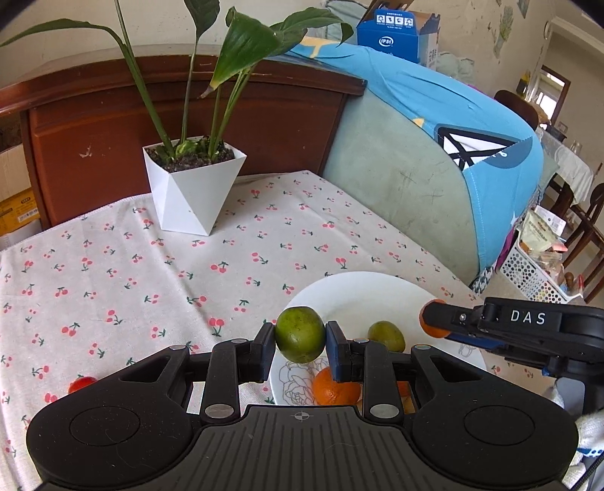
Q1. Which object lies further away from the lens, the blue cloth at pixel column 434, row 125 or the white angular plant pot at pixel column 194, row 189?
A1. The blue cloth.

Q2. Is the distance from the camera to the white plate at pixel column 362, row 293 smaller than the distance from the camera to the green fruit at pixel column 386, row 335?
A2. nope

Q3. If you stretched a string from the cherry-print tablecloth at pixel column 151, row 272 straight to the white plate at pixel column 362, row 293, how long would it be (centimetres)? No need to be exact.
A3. That's roughly 20cm.

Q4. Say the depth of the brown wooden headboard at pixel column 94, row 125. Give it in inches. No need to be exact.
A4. About 8in from the camera.

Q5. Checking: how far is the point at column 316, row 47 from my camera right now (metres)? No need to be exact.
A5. 0.42m or so.

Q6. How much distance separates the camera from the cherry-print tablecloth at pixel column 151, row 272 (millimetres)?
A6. The depth is 232mm.

